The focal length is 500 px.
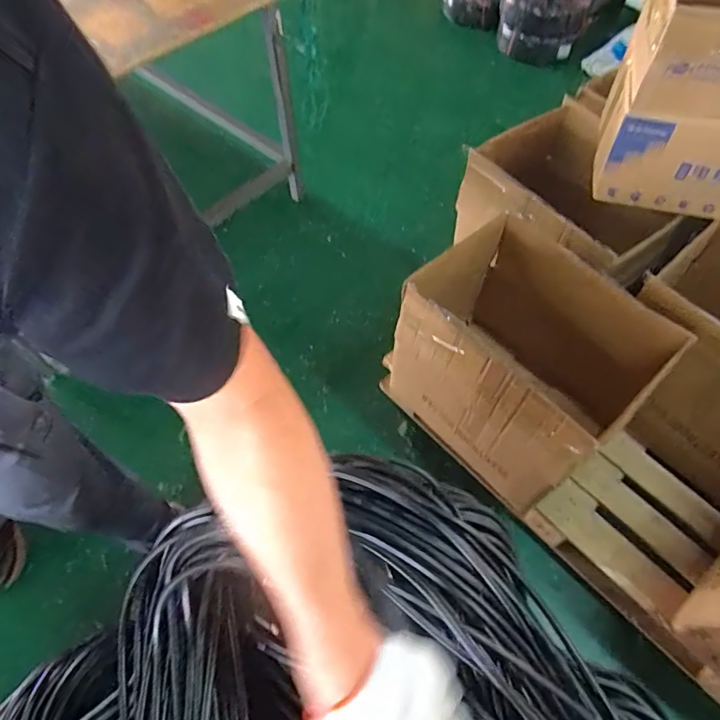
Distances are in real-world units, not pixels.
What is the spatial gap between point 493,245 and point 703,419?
0.607 m

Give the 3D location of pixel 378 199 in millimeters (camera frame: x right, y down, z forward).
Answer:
(83, -617, 2033)

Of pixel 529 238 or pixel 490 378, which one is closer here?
pixel 490 378

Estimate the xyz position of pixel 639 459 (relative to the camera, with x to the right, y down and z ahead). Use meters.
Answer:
(0.696, 0.250, 1.197)

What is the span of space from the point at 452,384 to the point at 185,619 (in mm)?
672

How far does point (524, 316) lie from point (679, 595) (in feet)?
2.397

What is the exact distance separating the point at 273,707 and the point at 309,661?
277 mm

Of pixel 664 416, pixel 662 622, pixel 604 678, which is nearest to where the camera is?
pixel 604 678

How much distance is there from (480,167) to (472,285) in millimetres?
279

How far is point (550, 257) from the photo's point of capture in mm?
1108

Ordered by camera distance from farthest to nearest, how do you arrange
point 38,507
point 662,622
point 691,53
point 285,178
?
point 285,178, point 662,622, point 691,53, point 38,507

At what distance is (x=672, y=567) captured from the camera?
3.530ft

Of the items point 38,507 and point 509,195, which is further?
point 509,195

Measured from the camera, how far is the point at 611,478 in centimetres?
117.6

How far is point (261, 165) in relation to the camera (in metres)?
1.922

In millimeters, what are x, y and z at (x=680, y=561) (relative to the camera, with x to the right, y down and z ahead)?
(739, 465, 1083)

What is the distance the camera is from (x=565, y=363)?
126.0 cm

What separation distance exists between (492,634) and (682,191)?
0.981 m

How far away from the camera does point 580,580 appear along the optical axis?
3.818ft

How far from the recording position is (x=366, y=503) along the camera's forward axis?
62.2 cm

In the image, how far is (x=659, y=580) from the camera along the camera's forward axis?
1.050 metres

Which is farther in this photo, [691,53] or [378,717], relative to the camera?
[691,53]

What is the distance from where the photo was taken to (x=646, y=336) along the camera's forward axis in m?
1.030
